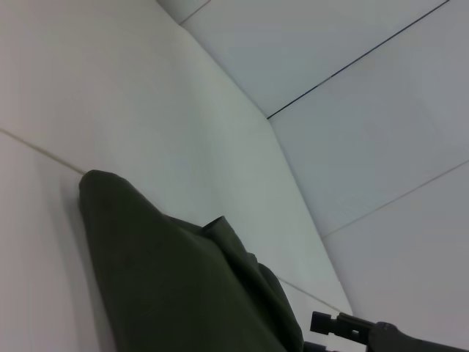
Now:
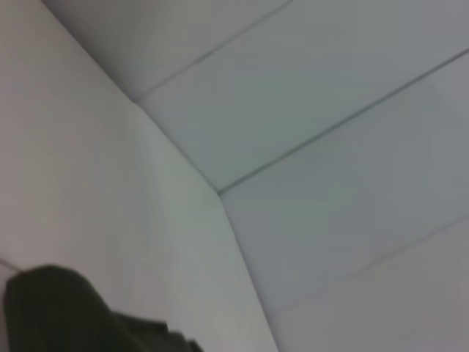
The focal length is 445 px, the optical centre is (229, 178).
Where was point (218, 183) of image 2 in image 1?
[266, 107]
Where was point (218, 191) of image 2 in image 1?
[267, 116]
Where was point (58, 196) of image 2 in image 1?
[125, 118]
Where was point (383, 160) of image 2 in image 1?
[442, 73]
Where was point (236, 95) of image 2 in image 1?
[283, 12]
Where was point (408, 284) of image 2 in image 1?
[465, 198]
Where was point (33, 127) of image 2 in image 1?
[94, 53]
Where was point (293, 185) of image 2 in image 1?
[344, 105]
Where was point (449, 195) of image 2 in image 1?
out of view
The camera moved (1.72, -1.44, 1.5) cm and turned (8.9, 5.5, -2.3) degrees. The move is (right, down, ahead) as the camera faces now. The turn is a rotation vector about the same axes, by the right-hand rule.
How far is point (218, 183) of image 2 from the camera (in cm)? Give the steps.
Match in image 1: (266, 107)
Lens distortion: small
Without the rotation = (266, 107) rotated by (-8.9, -5.5, 2.3) degrees = (224, 178)
Parallax in x = 224 - 218 = 6 px, too small to triangulate
Depth by eye ≈ 120.7 cm
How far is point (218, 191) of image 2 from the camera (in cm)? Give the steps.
Match in image 1: (267, 116)
Lens distortion: small
Without the rotation = (267, 116) rotated by (-8.9, -5.5, 2.3) degrees = (225, 186)
Parallax in x = 225 - 218 = 7 px, too small to triangulate
Depth by eye ≈ 122.6 cm
